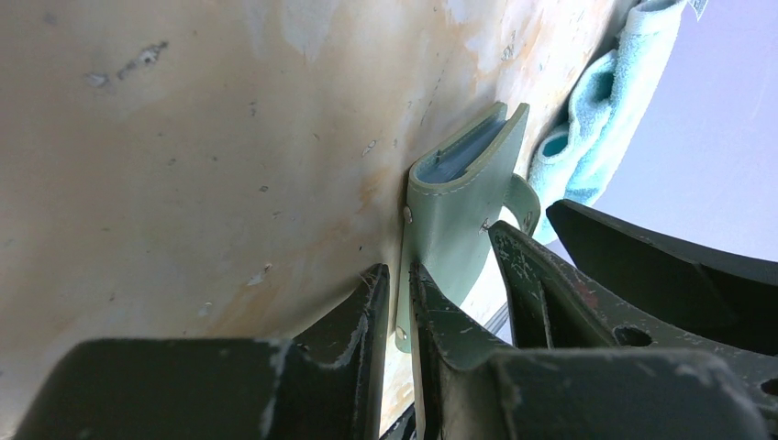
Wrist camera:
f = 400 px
Prompt: Do you need to move left to be aligned with the light blue towel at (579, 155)? True or false?
Response: false

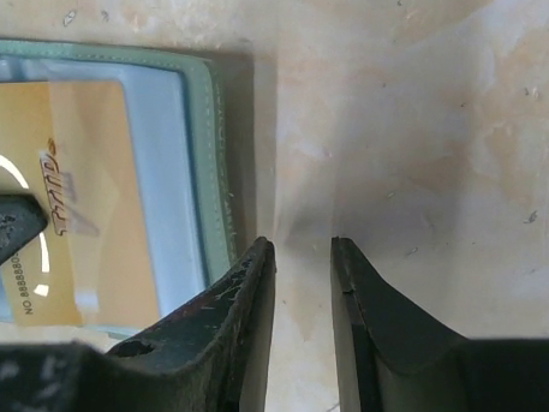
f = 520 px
Prompt: Do you need to move left to be aligned with the gold credit card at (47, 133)? True or false?
Response: true

